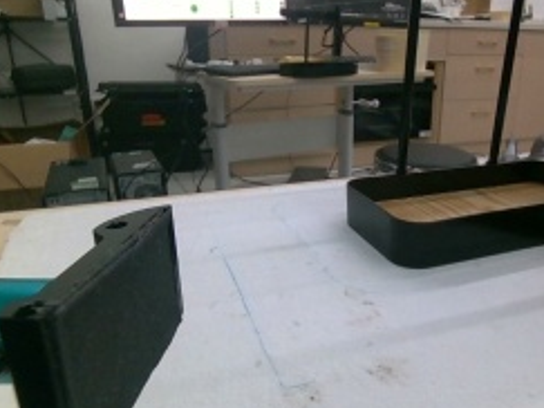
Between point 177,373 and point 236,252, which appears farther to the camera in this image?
point 236,252

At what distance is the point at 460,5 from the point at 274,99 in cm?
125.9

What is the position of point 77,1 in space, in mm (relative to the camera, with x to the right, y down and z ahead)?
(-1052, -1113, 2821)

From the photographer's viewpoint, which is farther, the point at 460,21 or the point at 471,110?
the point at 471,110

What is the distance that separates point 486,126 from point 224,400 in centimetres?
301.3

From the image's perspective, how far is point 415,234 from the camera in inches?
10.88

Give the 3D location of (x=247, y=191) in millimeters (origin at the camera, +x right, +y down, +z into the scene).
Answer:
(-20, -11, 434)

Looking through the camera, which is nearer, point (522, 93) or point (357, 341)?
point (357, 341)

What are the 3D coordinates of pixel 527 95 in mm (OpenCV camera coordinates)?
(1611, -690, 2868)

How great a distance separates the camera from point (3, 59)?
2.902 m

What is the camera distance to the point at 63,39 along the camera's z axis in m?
2.917

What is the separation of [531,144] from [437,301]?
126.39 inches

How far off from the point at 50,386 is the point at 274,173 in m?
2.687

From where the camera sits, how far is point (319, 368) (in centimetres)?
20.3

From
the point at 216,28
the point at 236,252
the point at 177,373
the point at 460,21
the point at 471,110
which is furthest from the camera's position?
the point at 471,110

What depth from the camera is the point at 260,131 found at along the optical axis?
6.594ft

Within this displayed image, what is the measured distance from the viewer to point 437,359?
20.3 cm

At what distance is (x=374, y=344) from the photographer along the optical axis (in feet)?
0.712

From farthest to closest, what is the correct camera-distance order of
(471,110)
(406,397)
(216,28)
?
(471,110), (216,28), (406,397)

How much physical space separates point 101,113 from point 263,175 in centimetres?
89.4

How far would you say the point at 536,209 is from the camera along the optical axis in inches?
11.51

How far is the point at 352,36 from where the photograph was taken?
1985mm

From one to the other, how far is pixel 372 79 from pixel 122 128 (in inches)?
62.84
